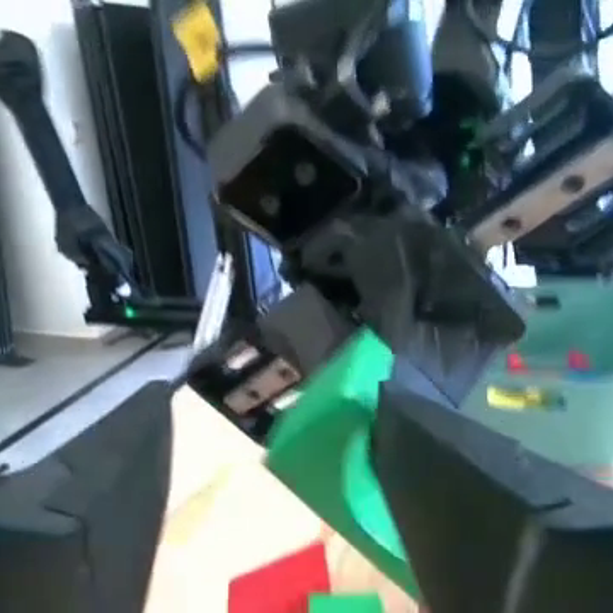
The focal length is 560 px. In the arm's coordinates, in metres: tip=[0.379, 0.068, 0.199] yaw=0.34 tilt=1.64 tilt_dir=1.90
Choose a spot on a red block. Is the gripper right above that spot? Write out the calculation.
Red block: pixel (257, 586)
Where the gripper would land: below the picture
Offset right in the picture ~ -0.013 m
Offset up in the picture ~ 0.163 m
Picture right, in the arm's axes = (cos(yaw), sin(yaw)) = (cos(0.34), sin(0.34)) = (0.943, 0.333)
Picture up, in the arm's axes = (-sin(yaw), cos(yaw)) = (-0.333, 0.943)
Move = offset right * picture right + offset up * picture up = -0.013 * (0.943, 0.333) + 0.163 * (-0.333, 0.943) = (-0.067, 0.149) m
Goal = tip + move = (0.379, 0.068) + (-0.067, 0.149) = (0.312, 0.217) m
Length of the move = sqrt((-0.067)**2 + 0.149**2) = 0.163 m
Lined up (within 0.02 m)? 0.163 >= 0.02, so no
